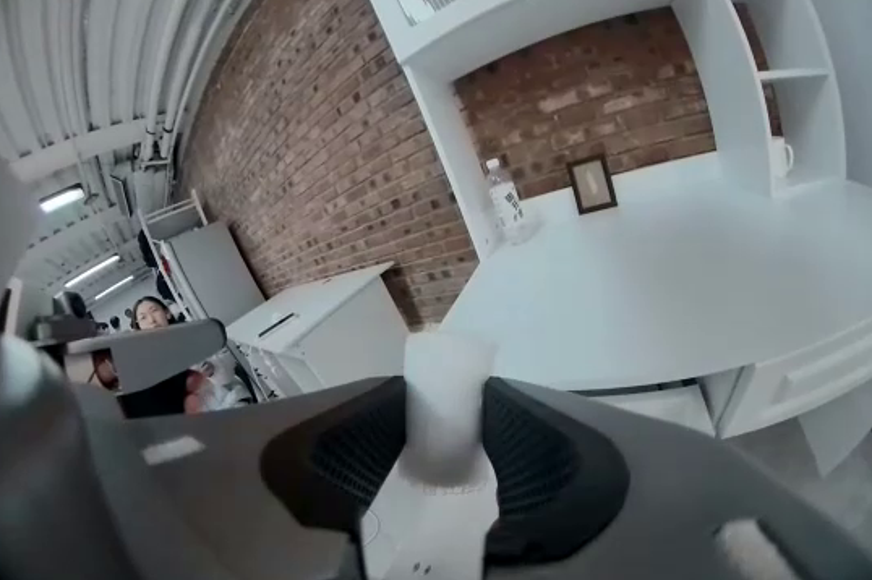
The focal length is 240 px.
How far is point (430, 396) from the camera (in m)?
0.091
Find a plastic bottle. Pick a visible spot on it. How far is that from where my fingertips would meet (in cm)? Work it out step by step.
Where the fingertips would meet: pixel (431, 370), depth ≈ 10.7 cm
Plastic bottle: pixel (512, 224), depth ≈ 59.4 cm
Ahead = object depth − fingertip depth = 59.4 − 10.7 = 48.7 cm
Right of the fingertips ≈ 17.1 cm
Down from the fingertips ≈ -13.2 cm
Distance = √(ahead² + right² + down²) = √(48.7² + 17.1² + (-13.2)²) = 53.3 cm
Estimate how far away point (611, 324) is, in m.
0.255
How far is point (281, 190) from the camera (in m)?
1.258
